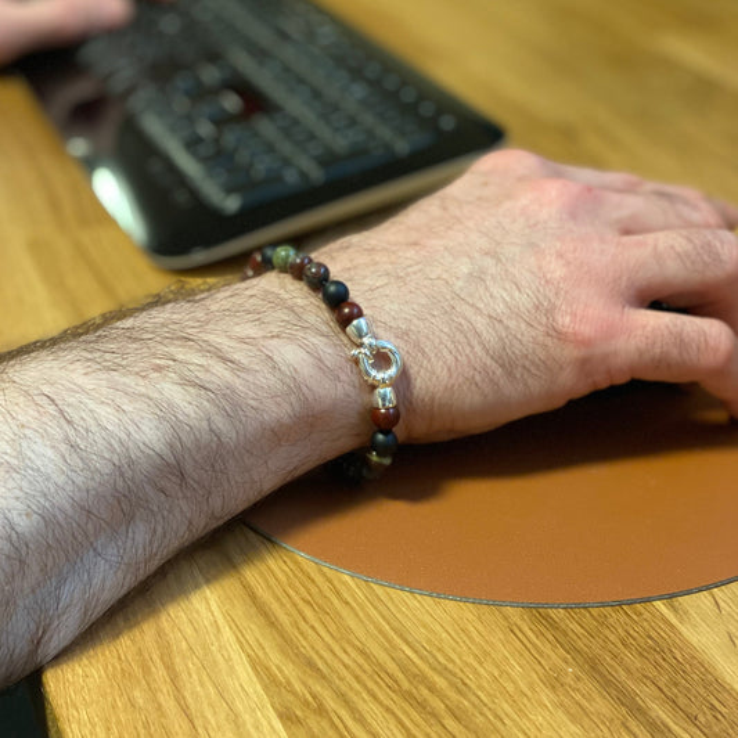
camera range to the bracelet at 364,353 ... 37.1cm
